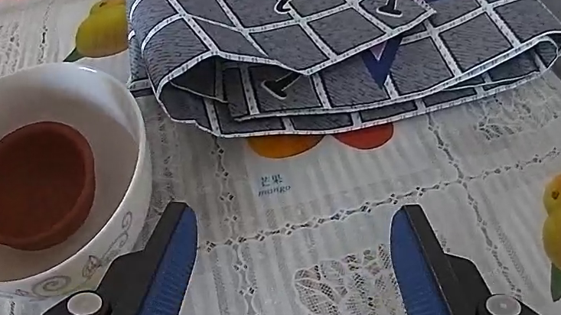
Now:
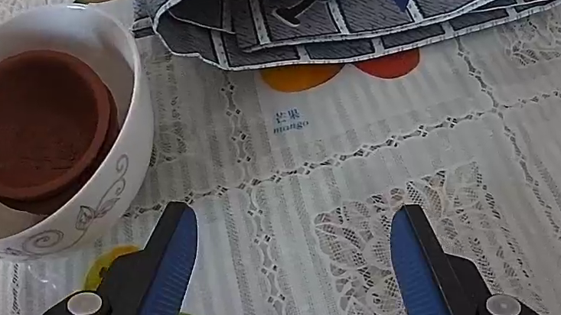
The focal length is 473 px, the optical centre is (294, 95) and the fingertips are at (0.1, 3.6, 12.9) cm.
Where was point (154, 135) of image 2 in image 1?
[150, 192]
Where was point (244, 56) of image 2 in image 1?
[234, 124]
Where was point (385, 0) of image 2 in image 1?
[364, 77]
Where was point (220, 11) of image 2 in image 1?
[214, 80]
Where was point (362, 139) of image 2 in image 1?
[339, 204]
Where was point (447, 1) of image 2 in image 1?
[421, 80]
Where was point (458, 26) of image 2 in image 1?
[429, 103]
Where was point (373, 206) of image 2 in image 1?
[348, 264]
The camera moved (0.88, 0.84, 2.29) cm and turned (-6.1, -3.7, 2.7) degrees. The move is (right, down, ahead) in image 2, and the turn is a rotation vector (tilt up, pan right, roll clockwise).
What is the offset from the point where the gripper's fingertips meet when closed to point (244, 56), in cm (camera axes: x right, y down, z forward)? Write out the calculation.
In image 1: (234, 124)
Lens distortion: small
With the camera's turn undone = (234, 124) rotated by (6.1, 3.7, -2.7) degrees = (265, 76)
Disparity in x = 265 − 244 = 21 px
Pixels from centre = 265 − 294 = -29 px
Depth = (focal length × move right − pixels from centre × move ahead) ÷ disparity = (473 × 0.88 − (-29) × 2.29) ÷ 21 = (416.24 − (-66.41)) ÷ 21 = 482.65 ÷ 21 = 23.0 cm
Right of the camera = (x − centre x) × depth ÷ focal length = (244 − 294) × 23.0 ÷ 473 = -2.4 cm
Down from the camera = (y − centre y) × depth ÷ focal length = (56 − 95) × 23.0 ÷ 473 = -1.9 cm
From the fingertips = (right, down, depth) − fingertips = (-2.4, -1.9, 23.0) − (0.1, 3.6, 12.9) = (-2.5, -5.5, 10.1) cm
Is that point where the fingertips would close? no
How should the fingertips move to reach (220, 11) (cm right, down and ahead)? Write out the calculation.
In image 1: (214, 80)
Lens distortion: small
With the camera's turn undone = (214, 80) rotated by (6.1, 3.7, -2.7) degrees = (243, 33)
Disparity in x = 243 − 220 = 23 px
Pixels from centre = 243 − 294 = -51 px
Depth = (focal length × move right − pixels from centre × move ahead) ÷ disparity = (473 × 0.88 − (-51) × 2.29) ÷ 23 = (416.24 − (-116.79)) ÷ 23 = 533.03 ÷ 23 = 23.2 cm
Right of the camera = (x − centre x) × depth ÷ focal length = (220 − 294) × 23.2 ÷ 473 = -3.6 cm
Down from the camera = (y − centre y) × depth ÷ focal length = (11 − 95) × 23.2 ÷ 473 = -4.1 cm
From the fingertips = (right, down, depth) − fingertips = (-3.6, -4.1, 23.2) − (0.1, 3.6, 12.9) = (-3.7, -7.7, 10.3) cm
Is that point where the fingertips would close? no
